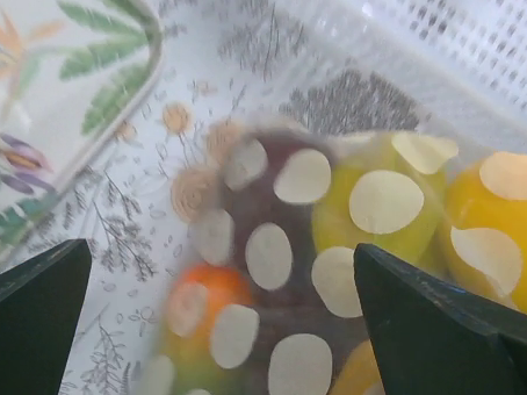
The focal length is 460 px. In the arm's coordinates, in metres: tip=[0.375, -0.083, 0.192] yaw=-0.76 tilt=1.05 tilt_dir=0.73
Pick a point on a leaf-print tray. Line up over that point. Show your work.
Leaf-print tray: at (72, 41)
Going straight down, the gripper lands at: (190, 263)
Error right in the picture ≈ -0.083 m
Error up in the picture ≈ 0.146 m
Picture right, in the arm's axes = (cos(yaw), sin(yaw)) = (cos(-0.76), sin(-0.76)) = (0.725, -0.689)
Picture up, in the arm's axes = (-sin(yaw), cos(yaw)) = (0.689, 0.725)
Move = error right · picture right + error up · picture up = -0.083 · (0.725, -0.689) + 0.146 · (0.689, 0.725) = (0.040, 0.163) m
Target = tip + move = (0.375, -0.083) + (0.040, 0.163) = (0.415, 0.080) m
Distance to move = √(0.040² + 0.163²) = 0.168 m
Lined up to begin with (within 0.02 m)? 0.168 ≥ 0.02, so no
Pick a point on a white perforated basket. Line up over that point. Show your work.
White perforated basket: at (474, 9)
Going straight down, the gripper lands at: (190, 263)
Error right in the picture ≈ 0.216 m
Error up in the picture ≈ 0.195 m
Picture right, in the arm's axes = (cos(yaw), sin(yaw)) = (cos(-0.76), sin(-0.76)) = (0.725, -0.689)
Picture up, in the arm's axes = (-sin(yaw), cos(yaw)) = (0.689, 0.725)
Move = error right · picture right + error up · picture up = 0.216 · (0.725, -0.689) + 0.195 · (0.689, 0.725) = (0.291, -0.007) m
Target = tip + move = (0.375, -0.083) + (0.291, -0.007) = (0.666, -0.090) m
Distance to move = √(0.291² + (-0.007)²) = 0.291 m
Lined up to begin with (within 0.02 m)? 0.291 ≥ 0.02, so no
